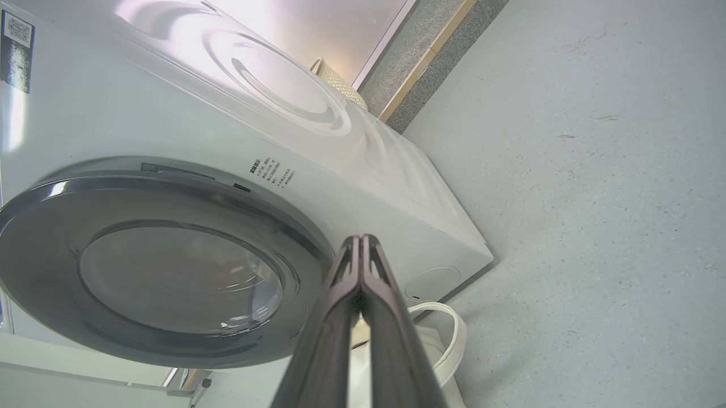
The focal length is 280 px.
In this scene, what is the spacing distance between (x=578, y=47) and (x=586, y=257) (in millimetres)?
481

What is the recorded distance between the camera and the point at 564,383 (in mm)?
383

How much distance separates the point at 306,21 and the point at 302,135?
36.82 inches

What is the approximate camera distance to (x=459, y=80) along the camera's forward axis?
91.1 cm

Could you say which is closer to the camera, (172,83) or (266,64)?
(172,83)

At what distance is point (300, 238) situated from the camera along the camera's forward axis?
1.194 ft

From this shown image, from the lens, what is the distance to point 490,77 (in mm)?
793

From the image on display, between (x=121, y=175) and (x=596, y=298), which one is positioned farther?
(x=596, y=298)

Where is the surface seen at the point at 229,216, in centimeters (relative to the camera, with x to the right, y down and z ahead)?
(-15.3, 1.5, 32.7)

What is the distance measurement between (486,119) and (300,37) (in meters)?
0.799

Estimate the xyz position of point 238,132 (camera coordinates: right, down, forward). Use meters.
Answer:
(-0.138, -0.080, 0.315)

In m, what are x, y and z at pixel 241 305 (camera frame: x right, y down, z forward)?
(-0.231, 0.199, 0.541)

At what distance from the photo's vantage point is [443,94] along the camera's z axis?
948 millimetres

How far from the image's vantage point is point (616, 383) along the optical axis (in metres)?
0.338

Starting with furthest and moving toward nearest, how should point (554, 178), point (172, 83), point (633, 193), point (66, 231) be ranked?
point (554, 178) > point (633, 193) > point (66, 231) > point (172, 83)

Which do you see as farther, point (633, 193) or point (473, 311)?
point (473, 311)

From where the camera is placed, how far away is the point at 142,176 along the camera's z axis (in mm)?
296

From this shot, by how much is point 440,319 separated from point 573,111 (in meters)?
0.505

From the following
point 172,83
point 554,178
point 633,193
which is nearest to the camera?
point 172,83

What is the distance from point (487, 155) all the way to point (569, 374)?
0.474 m

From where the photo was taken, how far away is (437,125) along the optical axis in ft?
2.970

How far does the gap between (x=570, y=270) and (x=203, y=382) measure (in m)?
2.419

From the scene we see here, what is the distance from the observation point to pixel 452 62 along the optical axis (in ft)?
3.099
